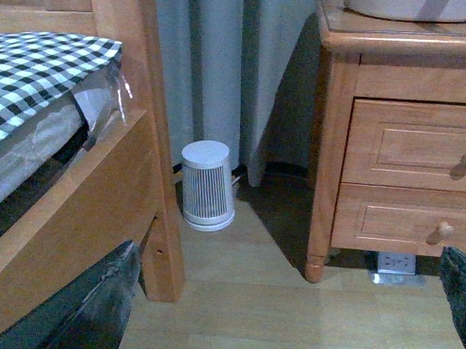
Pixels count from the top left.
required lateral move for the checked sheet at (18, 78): left
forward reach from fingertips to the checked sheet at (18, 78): 0.243 meters
